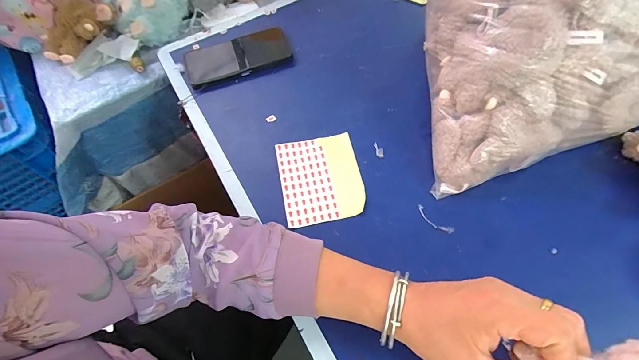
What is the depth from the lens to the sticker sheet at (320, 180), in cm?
41.7
